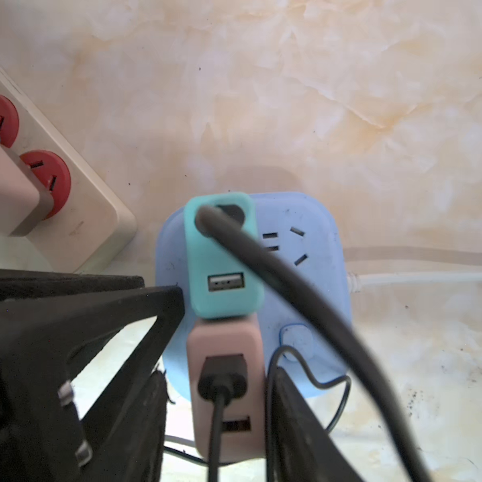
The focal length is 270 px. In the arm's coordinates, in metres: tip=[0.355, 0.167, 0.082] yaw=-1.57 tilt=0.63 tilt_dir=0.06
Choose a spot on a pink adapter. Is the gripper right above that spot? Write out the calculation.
Pink adapter: at (226, 337)
Where the gripper would land: (218, 386)
Gap right in the image ≈ 0.003 m
Gap up in the image ≈ 0.017 m
Image right, in the arm's axes = (cos(yaw), sin(yaw)) = (cos(-1.57), sin(-1.57)) = (0.001, -1.000)
Image up, in the arm's axes = (-sin(yaw), cos(yaw)) = (1.000, 0.001)
Move = gap right × image right + gap up × image up = 0.003 × (0.001, -1.000) + 0.017 × (1.000, 0.001) = (0.017, -0.003) m
Target = tip + move = (0.355, 0.167) + (0.017, -0.003) = (0.372, 0.164) m
Length of the move = √(0.017² + (-0.003)²) = 0.017 m
Lined up (within 0.02 m)? 0.017 < 0.02, so yes
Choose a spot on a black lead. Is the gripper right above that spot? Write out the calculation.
Black lead: at (217, 425)
Where the gripper would land: (218, 386)
Gap right in the image ≈ 0.001 m
Gap up in the image ≈ -0.002 m
Image right, in the arm's axes = (cos(yaw), sin(yaw)) = (cos(-1.57), sin(-1.57)) = (0.001, -1.000)
Image up, in the arm's axes = (-sin(yaw), cos(yaw)) = (1.000, 0.001)
Move = gap right × image right + gap up × image up = 0.001 × (0.001, -1.000) + (-0.002) × (1.000, 0.001) = (-0.002, -0.001) m
Target = tip + move = (0.355, 0.167) + (-0.002, -0.001) = (0.353, 0.166) m
Length of the move = √((-0.002)² + (-0.001)²) = 0.002 m
Lined up (within 0.02 m)? 0.002 < 0.02, so yes
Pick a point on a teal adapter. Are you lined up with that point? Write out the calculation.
Teal adapter: at (200, 258)
Where the gripper would land: (218, 386)
Gap right in the image ≈ -0.006 m
Gap up in the image ≈ 0.041 m
Image right, in the arm's axes = (cos(yaw), sin(yaw)) = (cos(-1.57), sin(-1.57)) = (0.001, -1.000)
Image up, in the arm's axes = (-sin(yaw), cos(yaw)) = (1.000, 0.001)
Move = gap right × image right + gap up × image up = -0.006 × (0.001, -1.000) + 0.041 × (1.000, 0.001) = (0.041, 0.006) m
Target = tip + move = (0.355, 0.167) + (0.041, 0.006) = (0.396, 0.173) m
Length of the move = √(0.041² + 0.006²) = 0.041 m
Lined up (within 0.02 m)? 0.041 ≥ 0.02, so no
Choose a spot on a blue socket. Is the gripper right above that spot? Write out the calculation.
Blue socket: at (325, 266)
Where the gripper would land: (218, 386)
Gap right in the image ≈ 0.053 m
Gap up in the image ≈ 0.041 m
Image right, in the arm's axes = (cos(yaw), sin(yaw)) = (cos(-1.57), sin(-1.57)) = (0.001, -1.000)
Image up, in the arm's axes = (-sin(yaw), cos(yaw)) = (1.000, 0.001)
Move = gap right × image right + gap up × image up = 0.053 × (0.001, -1.000) + 0.041 × (1.000, 0.001) = (0.041, -0.053) m
Target = tip + move = (0.355, 0.167) + (0.041, -0.053) = (0.396, 0.114) m
Length of the move = √(0.041² + (-0.053)²) = 0.067 m
Lined up (within 0.02 m)? 0.067 ≥ 0.02, so no
